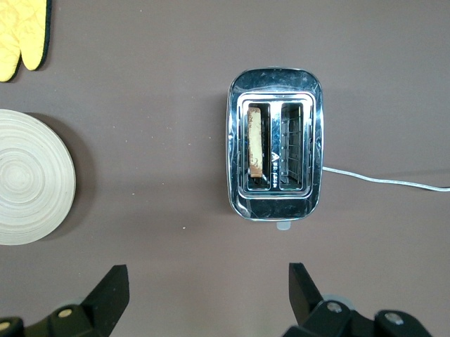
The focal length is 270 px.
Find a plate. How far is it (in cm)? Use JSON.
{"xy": [36, 165], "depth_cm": 61.2}
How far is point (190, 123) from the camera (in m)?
0.611
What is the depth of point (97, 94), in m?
0.608
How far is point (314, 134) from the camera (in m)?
0.429
